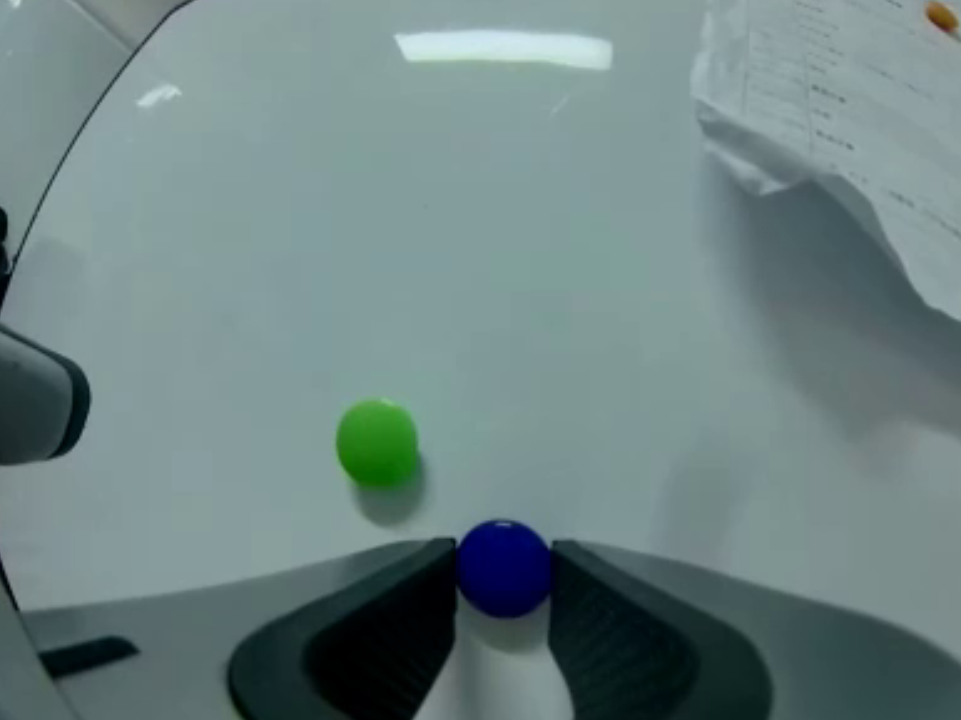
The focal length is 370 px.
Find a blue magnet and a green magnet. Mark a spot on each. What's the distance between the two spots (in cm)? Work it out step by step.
Blue magnet: at (504, 564), depth ~ 10.1 cm
Green magnet: at (377, 439), depth ~ 11.5 cm
Difference across the image ~ 5.2 cm
Depth difference = 11.5 - 10.1 = 1.4 cm
Total distance = sqrt(difference across the image**2 + depth difference**2) = sqrt(5.2**2 + 1.4**2) = 5.4 cm
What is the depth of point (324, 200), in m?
0.156
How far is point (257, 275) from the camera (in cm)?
15.6
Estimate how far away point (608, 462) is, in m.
0.108
